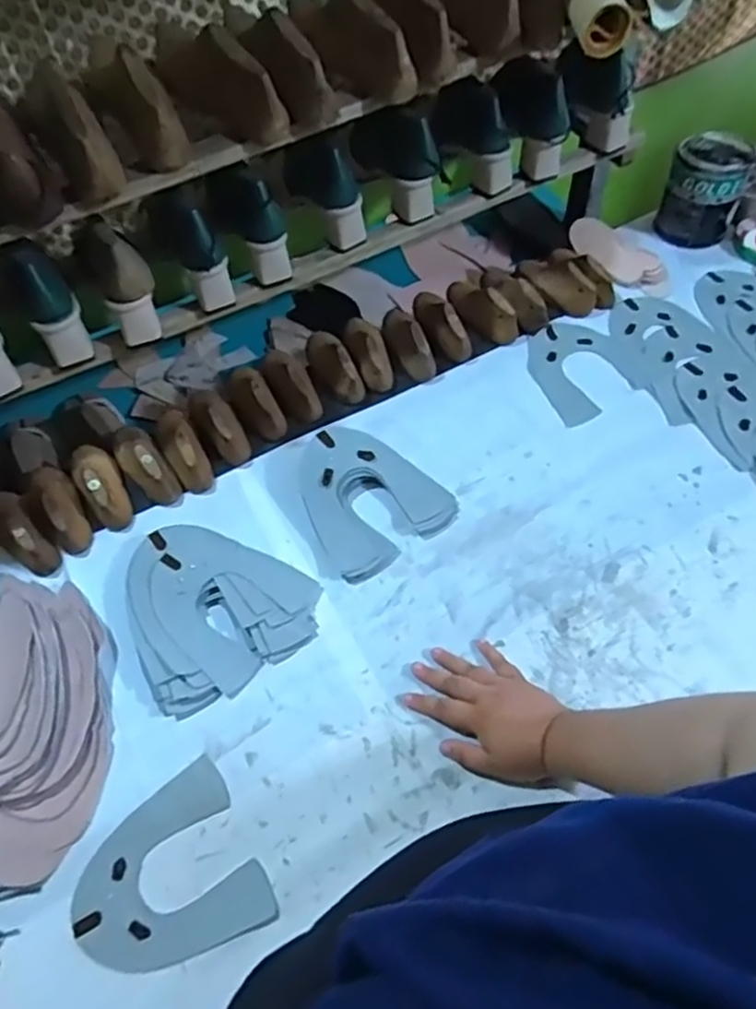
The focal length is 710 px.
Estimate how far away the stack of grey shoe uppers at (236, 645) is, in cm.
78.1
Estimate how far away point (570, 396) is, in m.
0.966
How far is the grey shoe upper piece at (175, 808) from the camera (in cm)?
64.9
